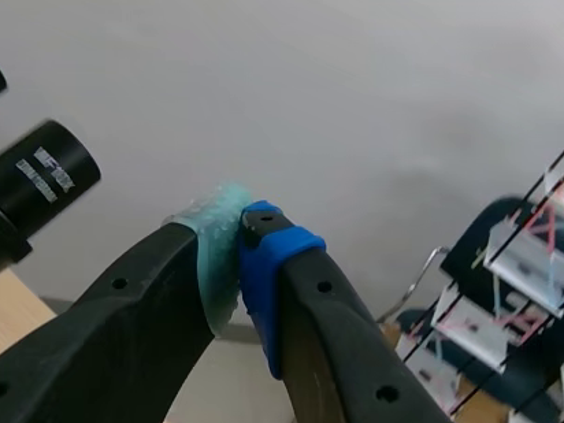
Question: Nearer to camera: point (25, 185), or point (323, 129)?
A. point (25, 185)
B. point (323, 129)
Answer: A

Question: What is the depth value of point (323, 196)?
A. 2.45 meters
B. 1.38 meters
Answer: B

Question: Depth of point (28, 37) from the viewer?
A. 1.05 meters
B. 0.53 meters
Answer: A

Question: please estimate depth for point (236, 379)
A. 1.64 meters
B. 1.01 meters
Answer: A

